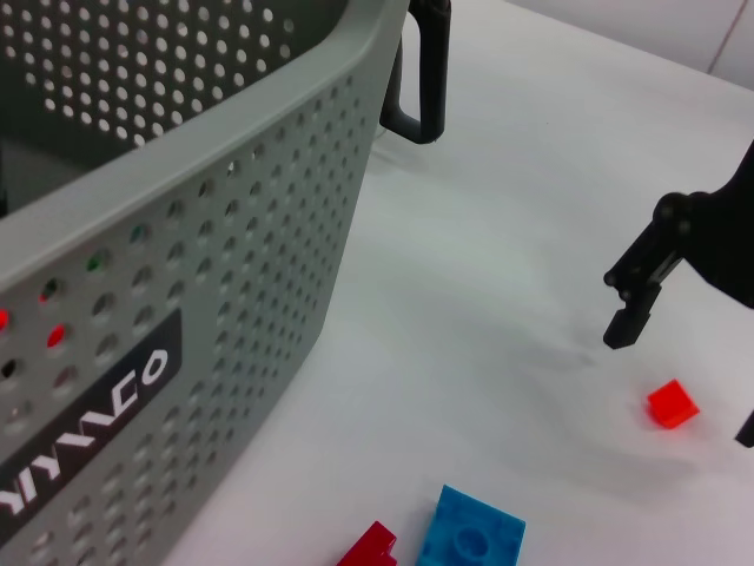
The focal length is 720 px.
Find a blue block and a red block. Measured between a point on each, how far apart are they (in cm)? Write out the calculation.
Blue block: at (469, 533), depth ≈ 25.1 cm
Red block: at (672, 406), depth ≈ 32.0 cm
Offset in the image plane ≈ 10.4 cm
Depth offset = 32.0 - 25.1 = 6.9 cm
Straight-line distance = √(offset in the image plane² + depth offset²) = √(10.4² + 6.9²) = 12.5 cm
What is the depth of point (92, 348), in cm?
13.2
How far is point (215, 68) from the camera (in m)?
0.304
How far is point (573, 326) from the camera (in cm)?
36.5
